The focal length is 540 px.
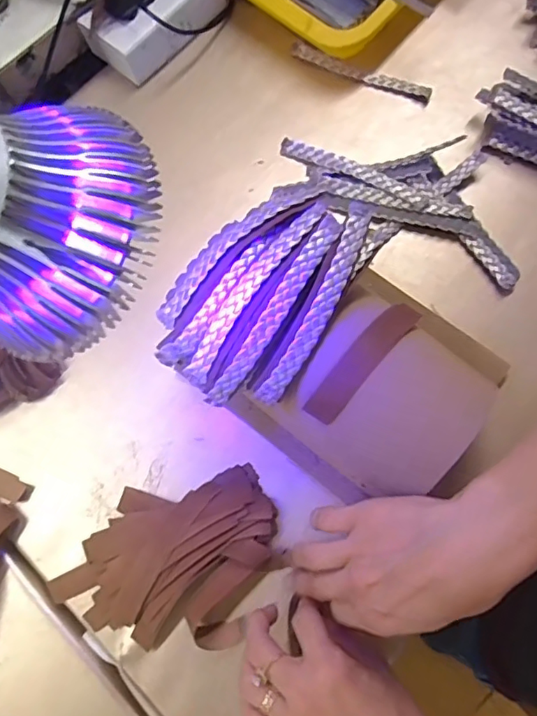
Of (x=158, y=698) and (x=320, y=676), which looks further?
(x=158, y=698)

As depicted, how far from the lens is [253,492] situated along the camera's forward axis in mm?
407

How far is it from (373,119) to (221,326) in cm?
27.9

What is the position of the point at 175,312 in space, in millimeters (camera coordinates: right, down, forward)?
(-57, -28, 339)

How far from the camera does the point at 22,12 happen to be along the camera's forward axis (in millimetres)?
494

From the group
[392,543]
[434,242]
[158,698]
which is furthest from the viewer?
[434,242]

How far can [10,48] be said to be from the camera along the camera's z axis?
0.483 metres

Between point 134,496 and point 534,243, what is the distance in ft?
1.236

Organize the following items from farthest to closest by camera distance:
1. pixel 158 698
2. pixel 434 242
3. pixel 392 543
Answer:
pixel 434 242, pixel 158 698, pixel 392 543

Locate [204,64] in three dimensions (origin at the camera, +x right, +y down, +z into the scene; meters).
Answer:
(-0.058, -0.274, 0.506)

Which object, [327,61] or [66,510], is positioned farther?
[327,61]

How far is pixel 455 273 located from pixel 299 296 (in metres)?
0.185

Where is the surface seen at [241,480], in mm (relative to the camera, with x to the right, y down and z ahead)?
(-19, 92, 413)

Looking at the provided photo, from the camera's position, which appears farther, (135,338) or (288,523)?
(135,338)

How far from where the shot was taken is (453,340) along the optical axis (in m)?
0.415

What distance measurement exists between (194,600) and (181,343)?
0.189m

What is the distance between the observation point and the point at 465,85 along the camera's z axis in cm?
48.1

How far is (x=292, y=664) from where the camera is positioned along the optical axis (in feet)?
1.080

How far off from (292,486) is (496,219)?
0.271m

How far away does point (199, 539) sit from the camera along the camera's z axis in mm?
388

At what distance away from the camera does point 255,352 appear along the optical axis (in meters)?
0.323

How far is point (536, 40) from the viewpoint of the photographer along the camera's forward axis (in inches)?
18.75

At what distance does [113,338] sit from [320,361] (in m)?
0.214
